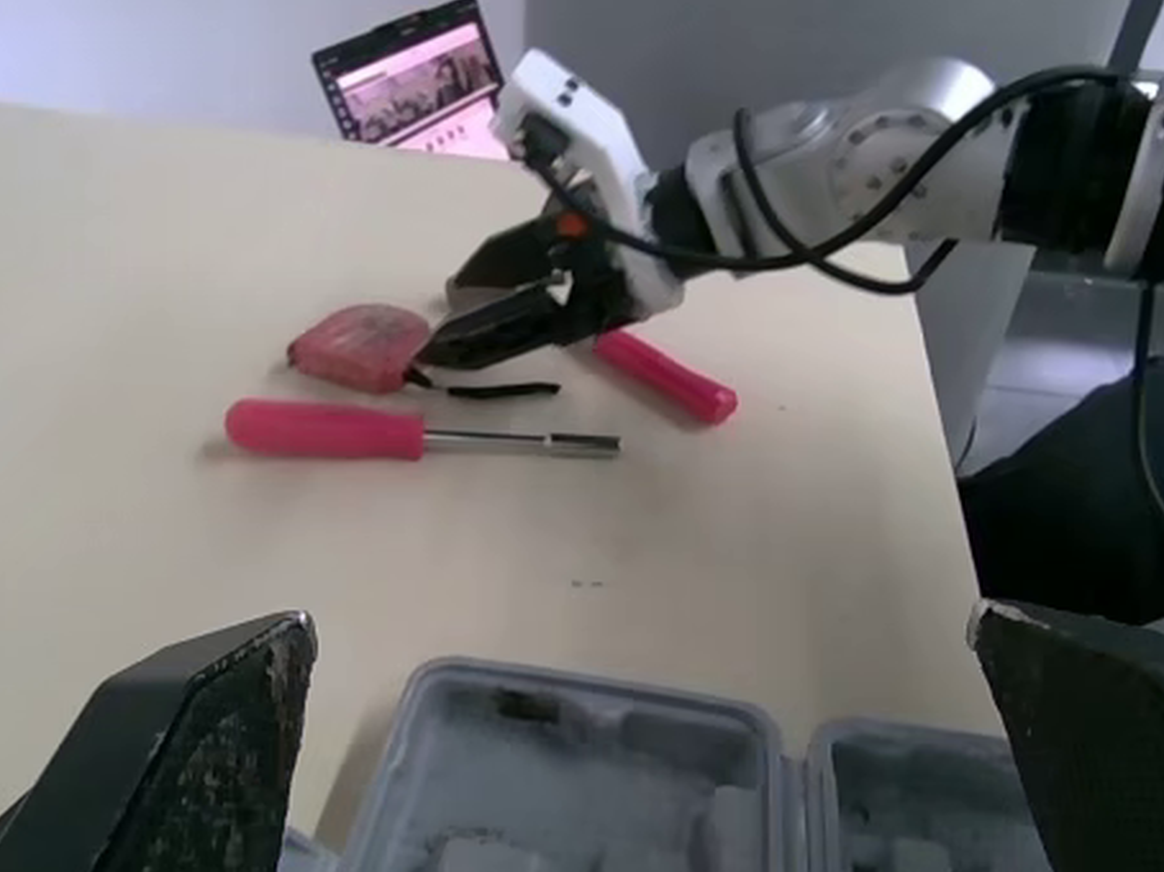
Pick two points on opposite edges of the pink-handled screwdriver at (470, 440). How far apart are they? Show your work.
Actual span: about 17.0 cm
Opposite edges: (226, 424), (617, 451)
Apparent span = sqrt((617 - 226)^2 + (451 - 424)^2) = 392 px
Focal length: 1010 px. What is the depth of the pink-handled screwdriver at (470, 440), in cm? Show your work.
Distance = focal length * actual span / apparent span = 1010 * 17.0 / 392 = 43.8 cm
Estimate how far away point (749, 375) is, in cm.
49.8
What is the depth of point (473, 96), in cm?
100.6
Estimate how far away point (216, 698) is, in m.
0.077
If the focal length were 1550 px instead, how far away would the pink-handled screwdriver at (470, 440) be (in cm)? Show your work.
Distance = focal length * actual span / apparent span = 1550 * 17.0 / 392 = 67.2 cm
